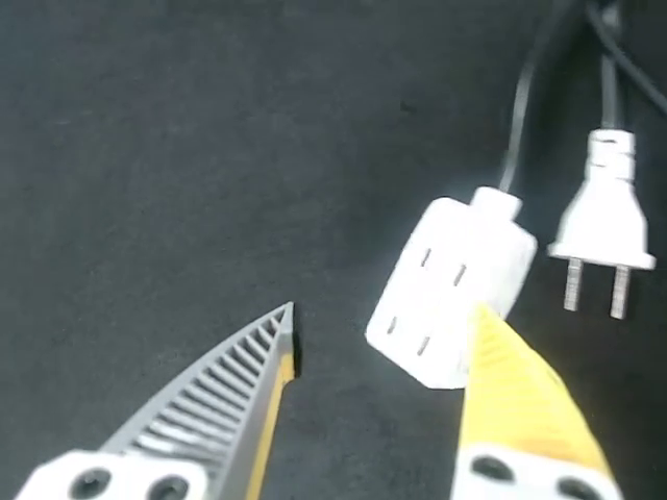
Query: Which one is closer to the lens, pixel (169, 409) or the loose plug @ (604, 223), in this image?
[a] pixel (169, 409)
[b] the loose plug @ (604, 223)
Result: a
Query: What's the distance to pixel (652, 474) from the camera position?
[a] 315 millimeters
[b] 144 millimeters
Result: b
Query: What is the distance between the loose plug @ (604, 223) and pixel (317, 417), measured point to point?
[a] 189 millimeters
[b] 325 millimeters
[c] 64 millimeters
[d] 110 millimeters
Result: d
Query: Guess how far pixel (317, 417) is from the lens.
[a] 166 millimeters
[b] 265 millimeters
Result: a
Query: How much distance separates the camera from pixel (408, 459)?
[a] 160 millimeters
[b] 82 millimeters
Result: a
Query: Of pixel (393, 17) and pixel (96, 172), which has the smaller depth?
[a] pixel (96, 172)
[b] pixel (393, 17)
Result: b
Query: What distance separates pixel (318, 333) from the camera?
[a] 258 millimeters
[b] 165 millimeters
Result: b
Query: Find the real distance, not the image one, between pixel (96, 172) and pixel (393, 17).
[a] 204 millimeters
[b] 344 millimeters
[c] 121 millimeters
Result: c
